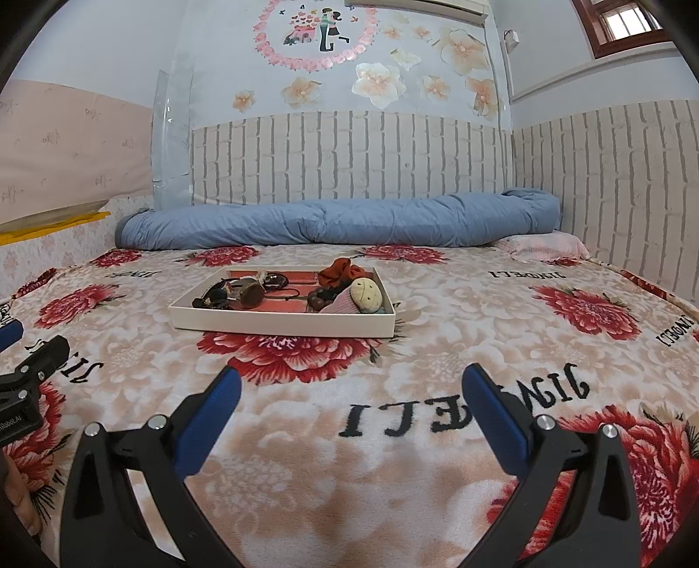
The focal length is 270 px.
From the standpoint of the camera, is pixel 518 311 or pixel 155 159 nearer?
pixel 518 311

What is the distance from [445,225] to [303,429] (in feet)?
2.892

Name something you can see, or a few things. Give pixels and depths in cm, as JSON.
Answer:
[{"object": "pink pillow", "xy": [551, 247], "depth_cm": 79.4}, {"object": "cream clip", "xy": [369, 295], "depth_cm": 39.6}]

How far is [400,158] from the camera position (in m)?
1.255

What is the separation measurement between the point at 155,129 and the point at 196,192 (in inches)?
20.05

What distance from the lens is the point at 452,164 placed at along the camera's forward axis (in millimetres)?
1260

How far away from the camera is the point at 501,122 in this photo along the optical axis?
116.1 cm

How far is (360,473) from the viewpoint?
157 mm

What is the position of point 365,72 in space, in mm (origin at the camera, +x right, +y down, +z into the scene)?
(79, -1129, 1086)

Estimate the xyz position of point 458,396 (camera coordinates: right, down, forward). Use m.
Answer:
(0.106, 0.108, 0.236)

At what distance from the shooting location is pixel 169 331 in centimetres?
33.8

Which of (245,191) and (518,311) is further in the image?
(245,191)

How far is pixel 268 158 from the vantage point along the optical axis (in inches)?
48.69

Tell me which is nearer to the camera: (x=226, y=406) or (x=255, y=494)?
(x=226, y=406)

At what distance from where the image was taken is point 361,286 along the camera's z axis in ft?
1.303

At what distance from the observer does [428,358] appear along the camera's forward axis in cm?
30.6

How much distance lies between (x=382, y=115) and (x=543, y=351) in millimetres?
1317

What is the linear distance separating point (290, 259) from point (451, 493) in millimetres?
679
